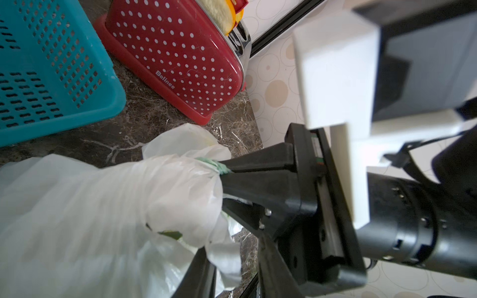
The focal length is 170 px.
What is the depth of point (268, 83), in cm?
73.0
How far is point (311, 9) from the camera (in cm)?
59.4
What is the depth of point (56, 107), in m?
0.252
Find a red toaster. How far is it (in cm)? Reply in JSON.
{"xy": [163, 36], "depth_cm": 28.7}
